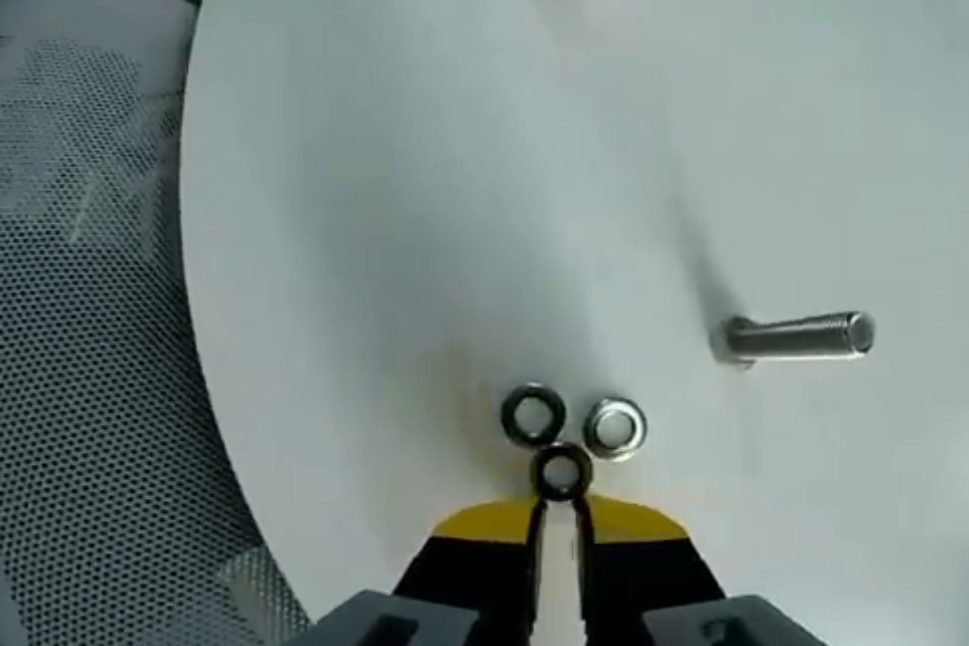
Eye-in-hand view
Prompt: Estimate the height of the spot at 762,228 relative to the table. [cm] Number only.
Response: 0.0

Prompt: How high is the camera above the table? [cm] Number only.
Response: 12.4

